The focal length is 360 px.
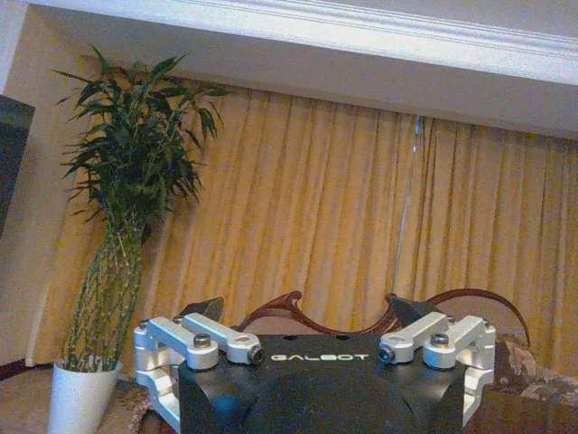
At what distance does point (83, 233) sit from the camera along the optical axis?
264.0 centimetres

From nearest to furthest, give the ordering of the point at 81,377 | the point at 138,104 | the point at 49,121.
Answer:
the point at 81,377 → the point at 138,104 → the point at 49,121

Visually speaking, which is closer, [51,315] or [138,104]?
[138,104]

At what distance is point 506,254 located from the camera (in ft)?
8.622

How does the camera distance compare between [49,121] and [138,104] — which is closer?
[138,104]

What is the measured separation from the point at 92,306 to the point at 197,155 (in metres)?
1.282

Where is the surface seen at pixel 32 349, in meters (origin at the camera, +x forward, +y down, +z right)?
(2.504, 0.909, -1.838)

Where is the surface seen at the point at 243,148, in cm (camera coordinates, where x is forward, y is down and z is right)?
(272.9, -55.8, -36.2)

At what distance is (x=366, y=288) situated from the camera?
2.562 m

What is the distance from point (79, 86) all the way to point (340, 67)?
1874mm

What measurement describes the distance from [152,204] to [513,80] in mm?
2171

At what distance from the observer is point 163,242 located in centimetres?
262.6

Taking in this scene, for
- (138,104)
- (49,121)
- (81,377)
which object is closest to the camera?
(81,377)

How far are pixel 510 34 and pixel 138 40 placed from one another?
221.8 cm

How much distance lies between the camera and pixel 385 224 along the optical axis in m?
2.619

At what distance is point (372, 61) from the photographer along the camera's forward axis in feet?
6.776

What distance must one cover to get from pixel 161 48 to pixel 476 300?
2506 mm

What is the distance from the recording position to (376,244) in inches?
102.27

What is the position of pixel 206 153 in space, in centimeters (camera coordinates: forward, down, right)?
(270.3, -51.9, -64.1)

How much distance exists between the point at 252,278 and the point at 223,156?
944mm

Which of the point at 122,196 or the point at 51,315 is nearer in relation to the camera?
the point at 122,196

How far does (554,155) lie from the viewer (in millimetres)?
2736

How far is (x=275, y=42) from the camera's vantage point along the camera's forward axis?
2.035 meters
